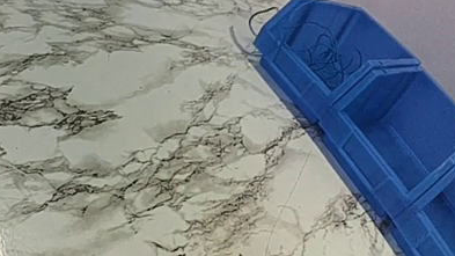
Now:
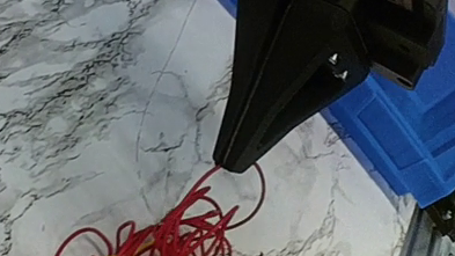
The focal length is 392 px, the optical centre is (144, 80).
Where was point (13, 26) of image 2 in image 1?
[193, 163]
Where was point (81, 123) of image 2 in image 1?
[234, 233]
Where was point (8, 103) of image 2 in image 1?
[191, 215]
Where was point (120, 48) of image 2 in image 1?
[259, 187]
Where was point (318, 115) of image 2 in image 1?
[388, 245]
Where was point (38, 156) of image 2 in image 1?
[208, 250]
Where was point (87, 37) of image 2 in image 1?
[239, 177]
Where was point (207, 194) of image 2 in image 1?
out of view
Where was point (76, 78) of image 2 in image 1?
[232, 204]
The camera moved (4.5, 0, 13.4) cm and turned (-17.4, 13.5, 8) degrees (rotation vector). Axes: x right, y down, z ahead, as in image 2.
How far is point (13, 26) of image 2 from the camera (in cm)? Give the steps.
Same point in image 1: (193, 163)
Lens distortion: too large to triangulate
Estimated depth ≈ 24.0 cm
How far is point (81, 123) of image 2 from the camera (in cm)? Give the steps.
Same point in image 1: (234, 233)
Lens distortion: too large to triangulate
Estimated depth ≈ 21.9 cm
